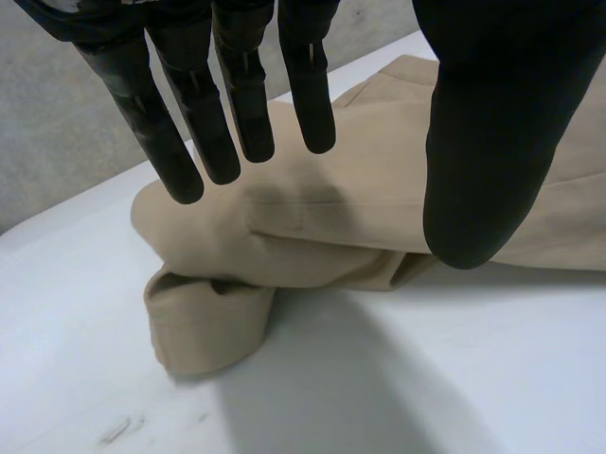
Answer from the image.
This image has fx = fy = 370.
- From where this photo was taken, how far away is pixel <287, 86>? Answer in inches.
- It's roughly 28.7 in from the lens.
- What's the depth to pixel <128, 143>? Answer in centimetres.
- About 66.8 cm.
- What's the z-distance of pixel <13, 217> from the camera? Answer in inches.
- It's about 25.6 in away.
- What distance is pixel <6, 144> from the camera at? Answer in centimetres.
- I'd say 60.3 cm.
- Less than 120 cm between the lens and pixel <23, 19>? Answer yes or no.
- Yes.
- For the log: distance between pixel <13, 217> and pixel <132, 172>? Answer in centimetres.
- I'd say 22.2 cm.
